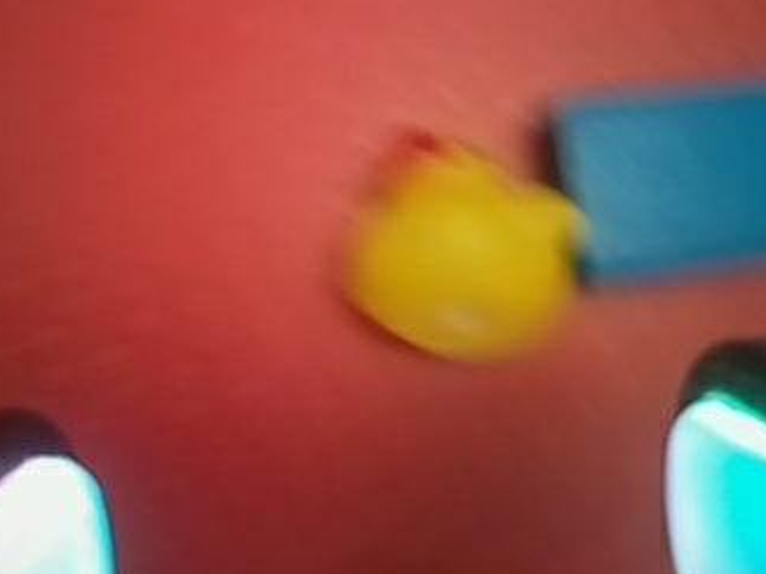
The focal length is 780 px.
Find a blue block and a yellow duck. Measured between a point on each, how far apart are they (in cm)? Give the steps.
Blue block: pixel (694, 179), depth ≈ 12.5 cm
Yellow duck: pixel (464, 255), depth ≈ 12.1 cm
Difference in the image plane ≈ 4.0 cm
Depth difference = 12.5 - 12.1 = 0.4 cm
Total distance = sqrt(difference in the image plane^2 + depth difference^2) = sqrt(4.0^2 + 0.4^2) = 4.0 cm
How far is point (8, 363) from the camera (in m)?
0.12
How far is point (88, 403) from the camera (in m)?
0.12
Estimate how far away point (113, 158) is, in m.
0.13
